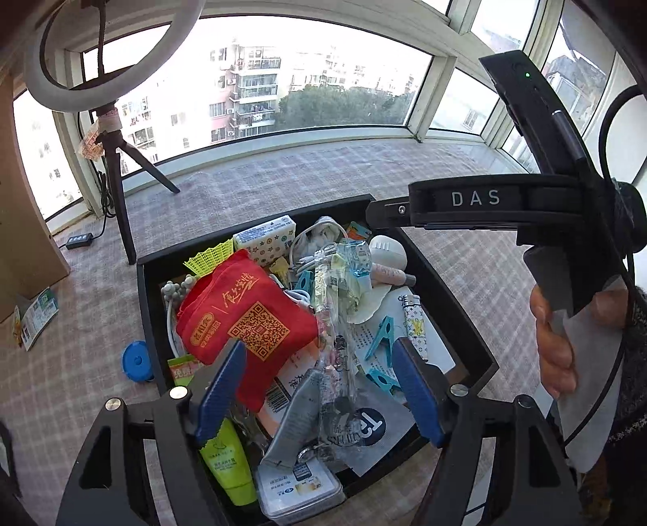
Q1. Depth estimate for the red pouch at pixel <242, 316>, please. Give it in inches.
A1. Maybe 7.2 inches.

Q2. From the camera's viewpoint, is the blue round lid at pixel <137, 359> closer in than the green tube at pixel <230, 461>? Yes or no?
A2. No.

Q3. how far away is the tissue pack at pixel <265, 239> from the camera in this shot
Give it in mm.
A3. 278 millimetres.

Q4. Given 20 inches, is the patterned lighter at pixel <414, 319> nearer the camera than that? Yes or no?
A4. Yes.

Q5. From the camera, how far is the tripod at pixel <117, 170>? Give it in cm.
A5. It's roughly 22.1 centimetres from the lens.

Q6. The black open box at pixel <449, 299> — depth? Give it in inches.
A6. 11.5 inches from the camera.

